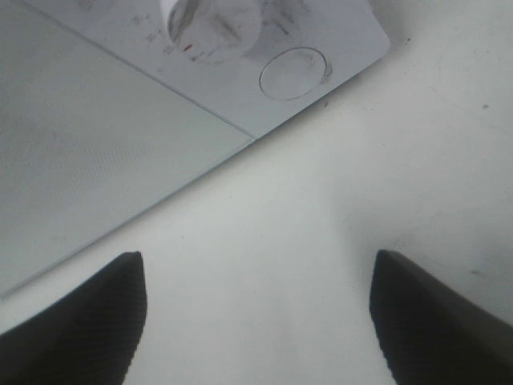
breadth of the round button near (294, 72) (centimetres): 3.5
